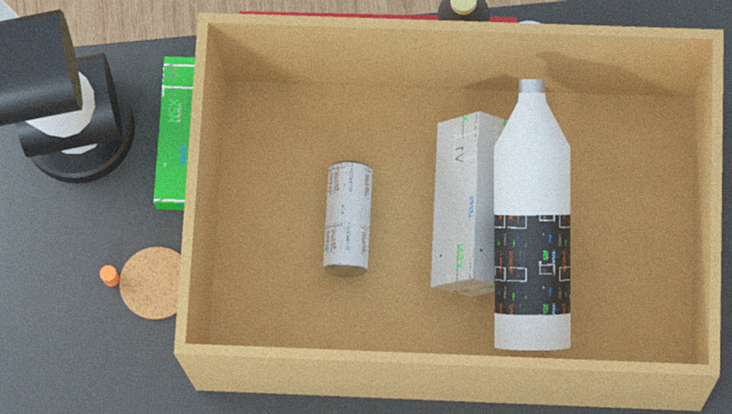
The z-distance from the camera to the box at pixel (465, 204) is 9.1 ft.
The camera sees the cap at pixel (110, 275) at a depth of 9.3 ft.
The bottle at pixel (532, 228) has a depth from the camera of 8.8 ft.
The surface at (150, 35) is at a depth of 12.2 ft.
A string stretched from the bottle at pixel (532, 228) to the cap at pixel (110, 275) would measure 1.7 ft.
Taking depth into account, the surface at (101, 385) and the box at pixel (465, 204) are 1.6 ft apart.
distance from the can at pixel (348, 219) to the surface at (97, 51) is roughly 1.3 ft
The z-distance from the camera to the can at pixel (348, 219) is 9.2 ft.
